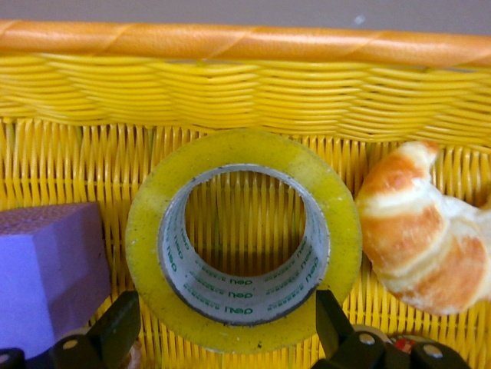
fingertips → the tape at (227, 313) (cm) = 1
